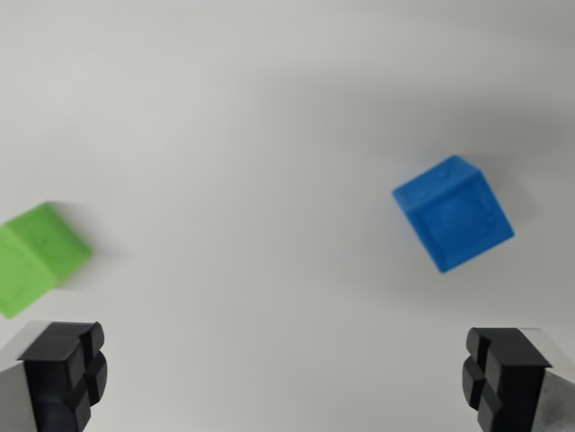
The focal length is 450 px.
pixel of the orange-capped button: orange-capped button not found
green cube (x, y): (36, 256)
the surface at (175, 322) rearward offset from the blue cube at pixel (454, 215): 8 cm
